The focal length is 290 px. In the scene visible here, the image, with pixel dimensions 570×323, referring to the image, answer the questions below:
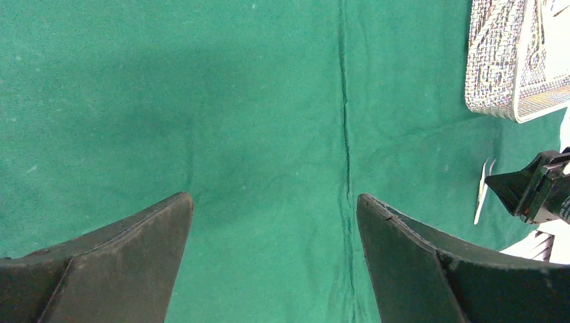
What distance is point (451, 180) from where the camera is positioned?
0.43m

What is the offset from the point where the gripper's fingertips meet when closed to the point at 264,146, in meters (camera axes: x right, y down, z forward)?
(-0.013, -0.035, 0.124)

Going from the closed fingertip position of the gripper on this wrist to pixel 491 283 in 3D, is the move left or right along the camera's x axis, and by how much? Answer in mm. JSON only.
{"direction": "right", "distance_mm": 43}

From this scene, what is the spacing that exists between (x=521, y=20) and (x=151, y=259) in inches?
16.38

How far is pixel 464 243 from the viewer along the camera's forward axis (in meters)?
0.08

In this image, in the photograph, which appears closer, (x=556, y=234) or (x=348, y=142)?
(x=348, y=142)

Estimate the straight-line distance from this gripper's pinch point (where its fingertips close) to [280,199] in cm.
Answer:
14.8

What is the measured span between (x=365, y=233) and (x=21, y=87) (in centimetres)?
22.6

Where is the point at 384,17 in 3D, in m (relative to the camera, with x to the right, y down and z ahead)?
(0.107, -0.155, 0.303)

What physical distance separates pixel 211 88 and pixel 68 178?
0.407 ft

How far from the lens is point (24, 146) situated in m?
0.19

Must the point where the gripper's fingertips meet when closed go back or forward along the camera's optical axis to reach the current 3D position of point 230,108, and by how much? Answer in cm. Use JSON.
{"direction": "forward", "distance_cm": 10.1}

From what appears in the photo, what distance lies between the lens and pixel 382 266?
110mm

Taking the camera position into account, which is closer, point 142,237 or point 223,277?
point 142,237

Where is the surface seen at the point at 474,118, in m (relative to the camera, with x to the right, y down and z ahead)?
(0.281, -0.068, 0.422)

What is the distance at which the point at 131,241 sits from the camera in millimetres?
90

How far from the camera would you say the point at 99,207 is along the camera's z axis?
0.22 metres

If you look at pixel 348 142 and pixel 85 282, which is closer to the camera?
pixel 85 282

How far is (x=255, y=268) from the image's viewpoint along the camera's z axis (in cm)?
30.3

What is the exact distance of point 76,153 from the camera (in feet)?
0.68

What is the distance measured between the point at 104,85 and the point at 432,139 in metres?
0.38

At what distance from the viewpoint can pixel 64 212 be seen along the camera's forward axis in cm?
21.1

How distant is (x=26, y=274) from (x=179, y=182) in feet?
0.64

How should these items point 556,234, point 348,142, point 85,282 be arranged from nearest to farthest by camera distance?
point 85,282
point 348,142
point 556,234

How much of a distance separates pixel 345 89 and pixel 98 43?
21.9 centimetres

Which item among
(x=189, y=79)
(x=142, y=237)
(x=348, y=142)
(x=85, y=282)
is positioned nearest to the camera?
(x=85, y=282)

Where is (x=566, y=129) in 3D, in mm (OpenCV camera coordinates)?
(580, -73, 588)
